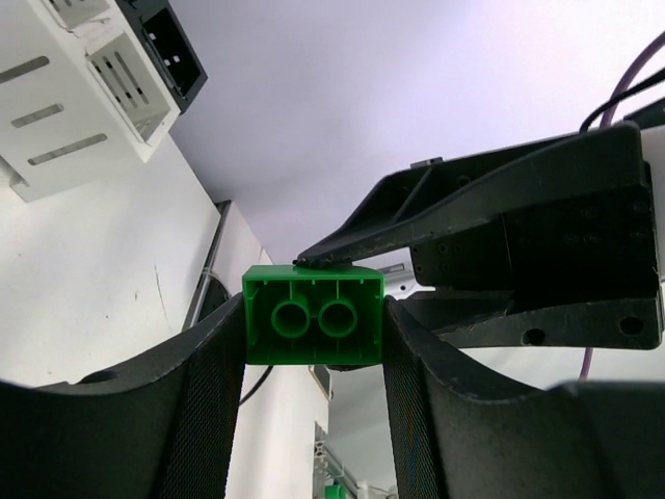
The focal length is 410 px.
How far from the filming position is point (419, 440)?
0.077 m

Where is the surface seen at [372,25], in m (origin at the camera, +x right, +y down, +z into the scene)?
(0.058, -0.319, 0.569)

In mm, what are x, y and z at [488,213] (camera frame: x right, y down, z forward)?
(57, -14, 147)

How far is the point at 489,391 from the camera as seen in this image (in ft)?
0.216

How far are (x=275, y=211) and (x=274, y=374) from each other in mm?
322

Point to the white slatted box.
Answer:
[73,99]

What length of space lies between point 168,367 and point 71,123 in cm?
31.7

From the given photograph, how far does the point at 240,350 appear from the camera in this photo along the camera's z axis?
127mm

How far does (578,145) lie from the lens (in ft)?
0.449

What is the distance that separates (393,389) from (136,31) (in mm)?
407

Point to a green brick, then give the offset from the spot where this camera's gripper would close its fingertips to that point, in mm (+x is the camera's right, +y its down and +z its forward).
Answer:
[313, 315], offset (0, 3, -14)

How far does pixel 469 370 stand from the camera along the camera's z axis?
0.080 m

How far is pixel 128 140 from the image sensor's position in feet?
1.074

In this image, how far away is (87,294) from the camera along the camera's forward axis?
1.349 ft

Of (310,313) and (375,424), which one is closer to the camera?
(310,313)

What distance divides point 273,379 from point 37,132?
1.961 ft

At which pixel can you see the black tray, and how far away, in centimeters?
(167, 47), 46.4 centimeters

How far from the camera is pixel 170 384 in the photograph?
0.074 metres

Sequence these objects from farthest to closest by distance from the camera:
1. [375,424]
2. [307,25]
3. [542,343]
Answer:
[375,424] → [307,25] → [542,343]

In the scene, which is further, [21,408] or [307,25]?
[307,25]
